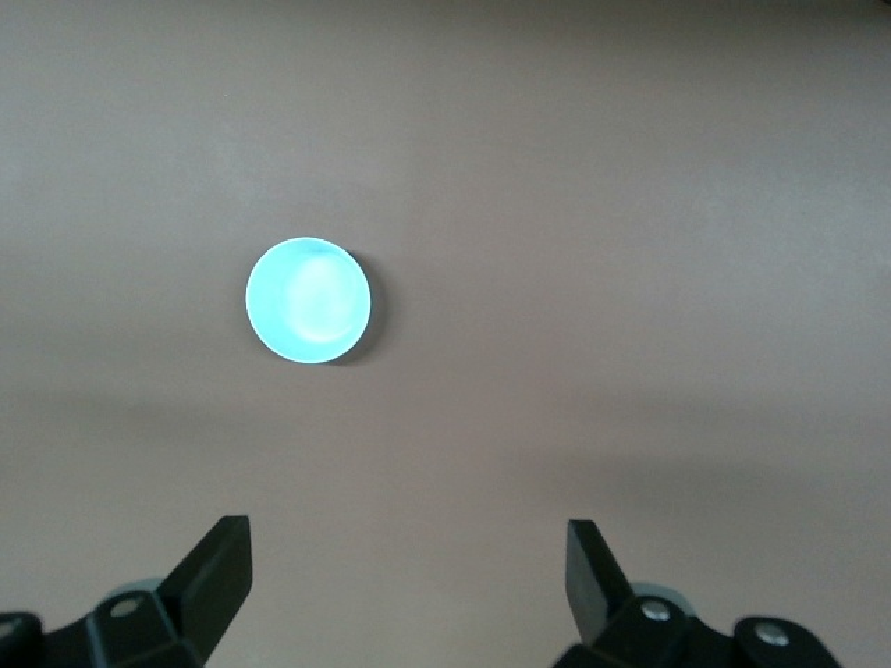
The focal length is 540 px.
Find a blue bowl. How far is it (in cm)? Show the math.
Location: (308, 298)
Edges: (245, 300), (369, 300)
Apparent size = 369 - 245 = 124 px
True size ≈ 11.9 cm
Depth = focal length × true size / apparent size = 540 × 11.9 / 124 = 51.8 cm
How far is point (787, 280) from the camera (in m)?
0.527
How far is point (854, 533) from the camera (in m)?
0.552
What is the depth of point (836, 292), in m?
0.526
